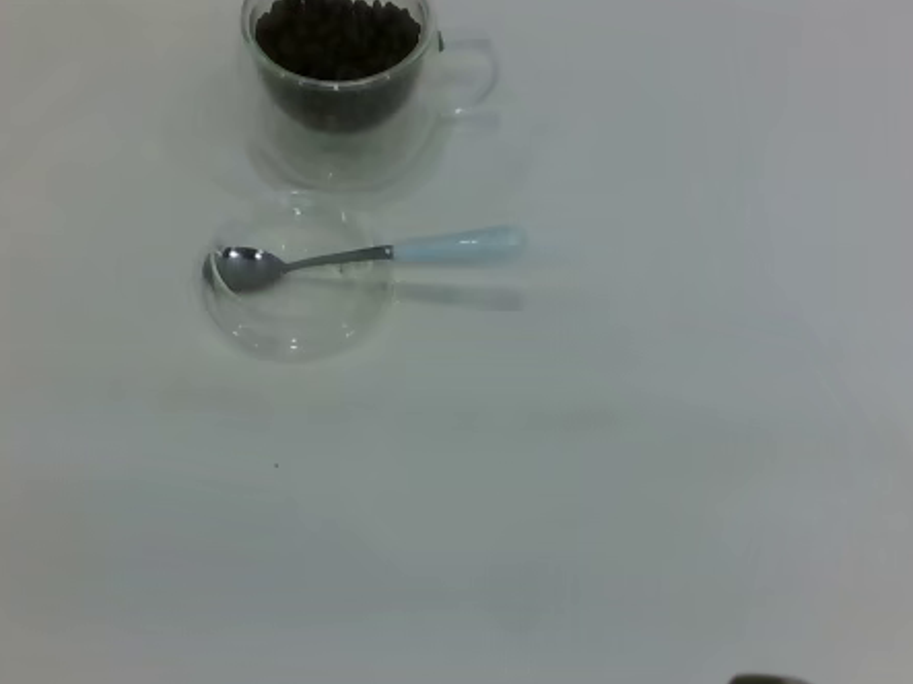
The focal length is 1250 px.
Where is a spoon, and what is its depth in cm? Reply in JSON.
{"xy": [244, 266], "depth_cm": 58.3}
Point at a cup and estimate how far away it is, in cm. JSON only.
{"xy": [330, 132], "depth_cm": 58.9}
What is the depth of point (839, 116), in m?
0.646
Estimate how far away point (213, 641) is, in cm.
49.3
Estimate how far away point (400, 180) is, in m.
0.617
